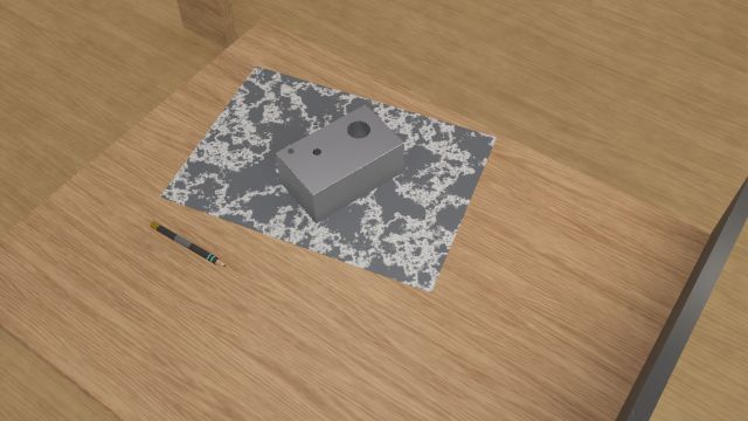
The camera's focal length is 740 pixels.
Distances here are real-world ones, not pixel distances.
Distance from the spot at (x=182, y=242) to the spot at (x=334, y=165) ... 10.1 inches
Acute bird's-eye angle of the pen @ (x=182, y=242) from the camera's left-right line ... 32 deg
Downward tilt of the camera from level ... 54 deg
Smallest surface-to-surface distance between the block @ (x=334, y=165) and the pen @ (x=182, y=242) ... 5.9 inches
